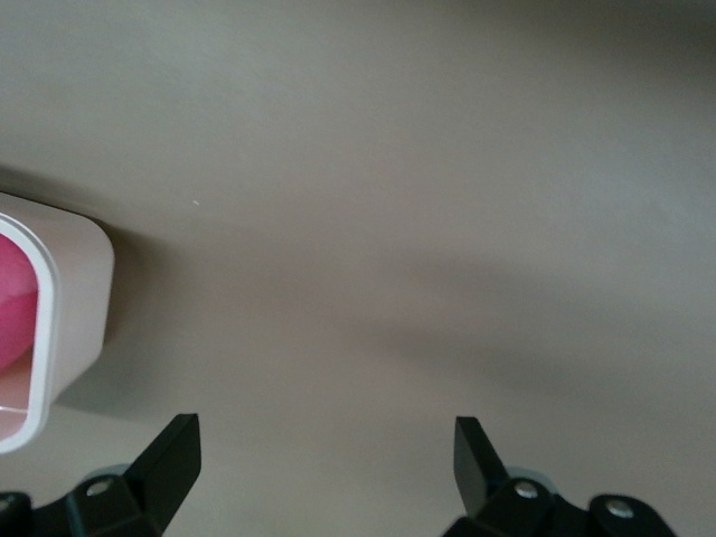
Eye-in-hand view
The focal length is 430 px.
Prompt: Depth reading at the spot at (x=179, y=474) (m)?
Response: 0.134

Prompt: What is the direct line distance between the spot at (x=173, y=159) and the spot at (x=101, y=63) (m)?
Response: 0.120

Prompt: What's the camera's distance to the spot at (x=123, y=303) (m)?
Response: 0.521

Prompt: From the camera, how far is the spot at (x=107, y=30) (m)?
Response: 0.446

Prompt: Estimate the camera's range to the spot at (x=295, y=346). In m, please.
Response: 0.528

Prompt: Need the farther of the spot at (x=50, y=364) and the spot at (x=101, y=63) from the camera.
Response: spot at (x=101, y=63)

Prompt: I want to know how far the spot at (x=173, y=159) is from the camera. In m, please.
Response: 0.476

